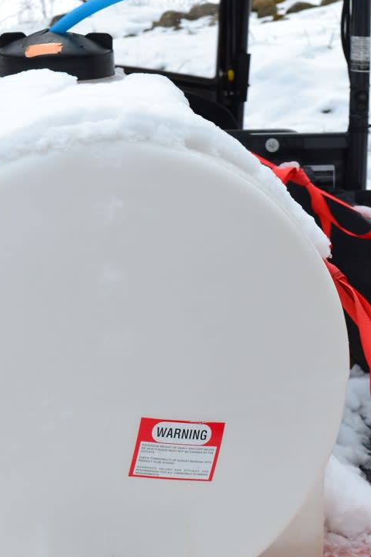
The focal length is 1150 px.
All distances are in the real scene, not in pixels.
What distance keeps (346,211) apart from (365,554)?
46.4 inches

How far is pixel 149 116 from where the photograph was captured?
1636mm

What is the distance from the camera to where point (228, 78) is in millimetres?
3869

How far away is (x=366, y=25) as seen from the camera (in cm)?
304

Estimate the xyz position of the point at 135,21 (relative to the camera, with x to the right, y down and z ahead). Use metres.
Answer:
(-0.17, -0.85, 3.89)

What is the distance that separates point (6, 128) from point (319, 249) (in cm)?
54

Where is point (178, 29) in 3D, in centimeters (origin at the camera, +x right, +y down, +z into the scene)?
(-3, -81, 387)

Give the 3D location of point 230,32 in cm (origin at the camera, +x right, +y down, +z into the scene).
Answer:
(14, -80, 385)

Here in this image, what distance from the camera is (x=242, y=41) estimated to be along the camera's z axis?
3.83 m

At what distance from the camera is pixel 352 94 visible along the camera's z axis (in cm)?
308

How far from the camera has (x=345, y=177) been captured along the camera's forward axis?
128 inches

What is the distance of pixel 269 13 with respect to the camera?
9360mm

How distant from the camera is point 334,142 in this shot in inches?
128

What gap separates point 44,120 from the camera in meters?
1.62

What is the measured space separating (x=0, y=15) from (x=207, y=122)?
2.14 m
